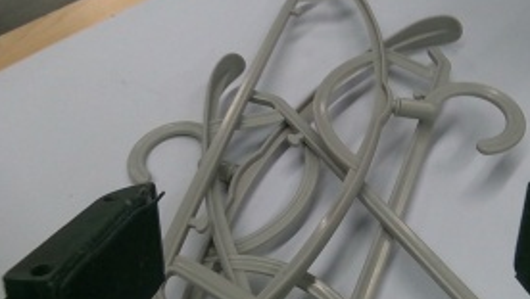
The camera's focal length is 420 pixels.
Not the pixel distance, the real one: how far is the spot at pixel <79, 83> from the spot at pixel <350, 171>?
24.6 centimeters.
Which has the lower depth value, the spot at pixel <350, 171> or the spot at pixel <156, 21>?
The spot at pixel <350, 171>.
How far from the camera would you say the spot at pixel <79, 83> is?
36.3 centimeters.
What depth would a depth sensor at the camera report for the spot at pixel <69, 10>?
46.6 centimeters.
The spot at pixel <380, 183> is how far from the camera?
26.8 centimeters.
What's the range from the camera to the spot at pixel <360, 133>?
29.9 centimeters.
For this image, determine the depth of the spot at pixel <252, 179>.
27.1 centimeters.
